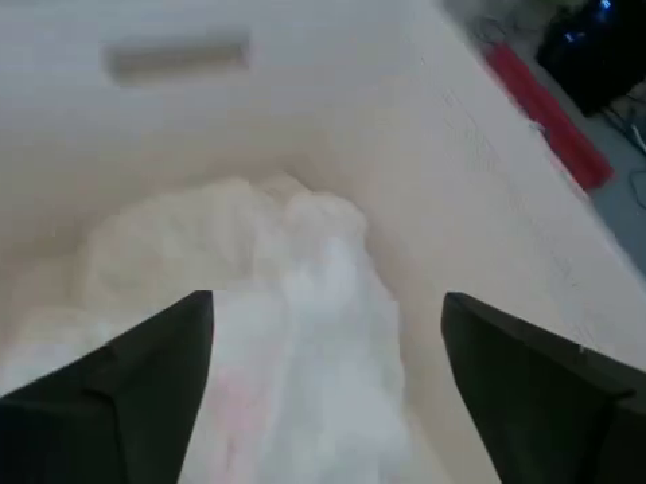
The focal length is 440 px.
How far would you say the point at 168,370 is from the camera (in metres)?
0.073

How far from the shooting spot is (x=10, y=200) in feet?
0.759

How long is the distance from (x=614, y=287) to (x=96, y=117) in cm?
27.9

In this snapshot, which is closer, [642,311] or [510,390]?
[510,390]

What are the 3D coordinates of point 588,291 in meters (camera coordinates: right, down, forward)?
(0.136, 0.025, 0.233)

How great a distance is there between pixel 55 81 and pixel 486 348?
209 mm

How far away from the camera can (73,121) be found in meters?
0.215

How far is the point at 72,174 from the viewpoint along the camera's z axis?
0.245 meters

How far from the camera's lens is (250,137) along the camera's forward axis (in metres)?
0.320

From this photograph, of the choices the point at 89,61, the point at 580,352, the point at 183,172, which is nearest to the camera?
the point at 580,352

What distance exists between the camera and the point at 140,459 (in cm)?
6.3

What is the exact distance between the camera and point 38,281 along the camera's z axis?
277mm

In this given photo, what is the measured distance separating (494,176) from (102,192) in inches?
9.52

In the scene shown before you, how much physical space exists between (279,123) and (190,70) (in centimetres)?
9.9

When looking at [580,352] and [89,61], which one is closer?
[580,352]

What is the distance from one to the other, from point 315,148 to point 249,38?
0.130 meters

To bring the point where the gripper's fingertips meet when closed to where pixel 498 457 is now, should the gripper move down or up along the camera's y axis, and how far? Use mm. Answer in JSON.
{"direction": "down", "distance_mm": 23}

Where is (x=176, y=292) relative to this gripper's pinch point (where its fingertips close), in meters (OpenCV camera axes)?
(-0.098, 0.014, 0.169)

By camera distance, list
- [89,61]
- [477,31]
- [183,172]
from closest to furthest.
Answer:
[89,61] < [183,172] < [477,31]

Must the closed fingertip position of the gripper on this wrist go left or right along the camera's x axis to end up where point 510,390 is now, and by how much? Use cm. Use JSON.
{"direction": "right", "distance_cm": 3.2}

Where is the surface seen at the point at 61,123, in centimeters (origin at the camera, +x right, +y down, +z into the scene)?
(-13.3, -6.1, 21.1)

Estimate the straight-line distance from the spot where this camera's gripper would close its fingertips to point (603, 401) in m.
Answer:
0.060

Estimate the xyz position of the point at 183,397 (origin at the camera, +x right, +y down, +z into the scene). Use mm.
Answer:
(-26, 29, 80)

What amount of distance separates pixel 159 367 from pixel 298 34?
0.789 feet

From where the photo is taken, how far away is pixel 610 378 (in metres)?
0.067

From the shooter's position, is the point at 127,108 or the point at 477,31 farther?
the point at 477,31

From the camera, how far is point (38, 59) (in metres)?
0.177
